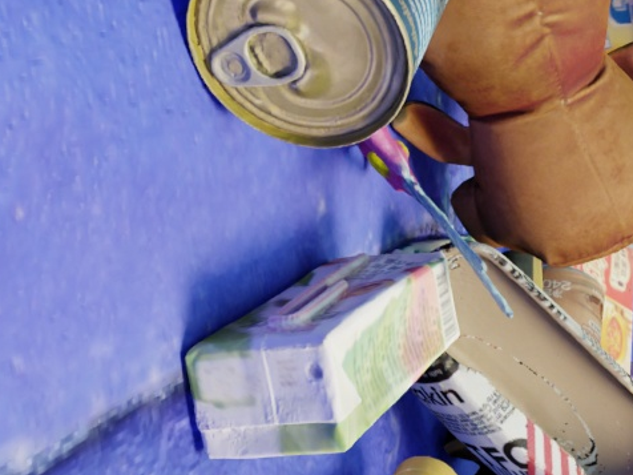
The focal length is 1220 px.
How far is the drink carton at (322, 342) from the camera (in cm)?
43.8
